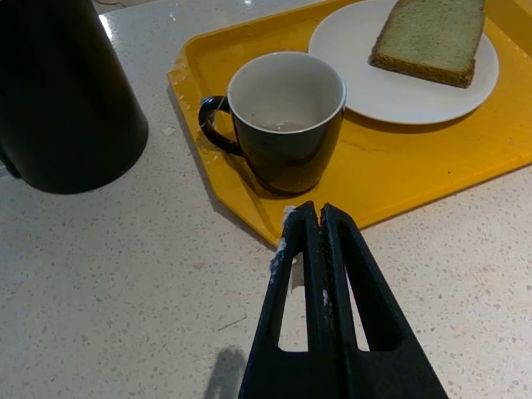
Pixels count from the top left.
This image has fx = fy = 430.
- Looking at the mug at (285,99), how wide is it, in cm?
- about 10.1 centimetres
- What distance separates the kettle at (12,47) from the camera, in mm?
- about 283 millimetres
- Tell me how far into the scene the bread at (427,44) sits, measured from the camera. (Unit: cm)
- about 46.7 centimetres
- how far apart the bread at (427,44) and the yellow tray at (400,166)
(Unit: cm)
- about 15.5 centimetres
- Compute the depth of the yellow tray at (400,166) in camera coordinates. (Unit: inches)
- about 16.6 inches
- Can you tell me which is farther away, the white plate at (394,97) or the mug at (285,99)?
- the white plate
